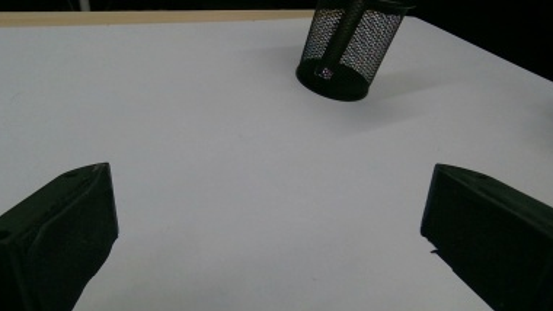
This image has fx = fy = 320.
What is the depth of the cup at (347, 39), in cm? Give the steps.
True span ≈ 8.0 cm
Endpoints: (311, 20), (383, 58)
Apparent span = √((383 - 311)² + (58 - 20)²) = 81 px
Distance from the camera = focal length · true span / apparent span = 320 · 8.0 / 81 = 31.6 cm
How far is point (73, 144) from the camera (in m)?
0.22
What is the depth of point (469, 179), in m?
0.08
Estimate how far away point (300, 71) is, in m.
0.34
